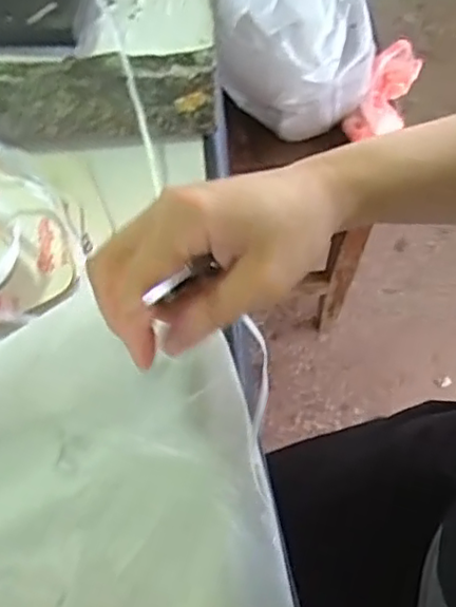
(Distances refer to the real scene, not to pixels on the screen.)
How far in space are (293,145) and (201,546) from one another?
1.795 ft

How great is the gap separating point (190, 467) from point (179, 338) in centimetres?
8.7

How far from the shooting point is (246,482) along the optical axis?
357mm

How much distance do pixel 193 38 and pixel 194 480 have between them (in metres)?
0.328

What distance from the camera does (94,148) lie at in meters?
0.485

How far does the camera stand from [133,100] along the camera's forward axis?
1.545 feet

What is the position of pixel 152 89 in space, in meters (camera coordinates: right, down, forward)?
(-0.053, -0.151, 0.481)

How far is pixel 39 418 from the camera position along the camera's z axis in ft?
1.204

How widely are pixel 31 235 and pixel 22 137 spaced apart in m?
0.087

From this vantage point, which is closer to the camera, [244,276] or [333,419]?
[244,276]

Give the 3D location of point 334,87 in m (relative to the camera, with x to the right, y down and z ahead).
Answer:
(0.114, -0.232, 0.734)

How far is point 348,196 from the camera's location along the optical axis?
0.318m

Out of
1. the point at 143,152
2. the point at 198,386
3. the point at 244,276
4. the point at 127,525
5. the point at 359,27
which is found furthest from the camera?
the point at 359,27

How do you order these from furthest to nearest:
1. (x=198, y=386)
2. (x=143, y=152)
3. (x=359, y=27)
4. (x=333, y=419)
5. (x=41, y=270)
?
(x=333, y=419)
(x=359, y=27)
(x=143, y=152)
(x=41, y=270)
(x=198, y=386)

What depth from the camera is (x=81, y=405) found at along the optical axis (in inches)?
14.53

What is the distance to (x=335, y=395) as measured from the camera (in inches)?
46.34

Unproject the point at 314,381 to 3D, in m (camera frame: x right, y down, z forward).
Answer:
(0.151, 0.138, 1.184)

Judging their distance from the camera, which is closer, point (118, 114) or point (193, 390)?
point (193, 390)

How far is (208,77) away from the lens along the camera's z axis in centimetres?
48.7

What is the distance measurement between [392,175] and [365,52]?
1.503 feet

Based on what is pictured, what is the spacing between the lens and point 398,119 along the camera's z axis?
79.6cm

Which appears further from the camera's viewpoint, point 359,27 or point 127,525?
point 359,27

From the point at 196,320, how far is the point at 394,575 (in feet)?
1.075
